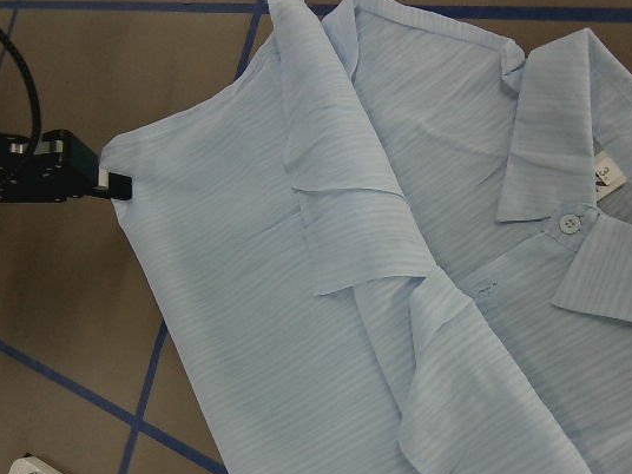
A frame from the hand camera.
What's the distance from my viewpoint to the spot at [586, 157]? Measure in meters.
0.346 meters from the camera.
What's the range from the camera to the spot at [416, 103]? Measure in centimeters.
Approximately 40.9 centimeters.
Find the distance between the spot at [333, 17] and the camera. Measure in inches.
Maybe 18.0 inches.
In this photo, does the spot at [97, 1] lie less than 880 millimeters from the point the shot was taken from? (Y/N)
Y
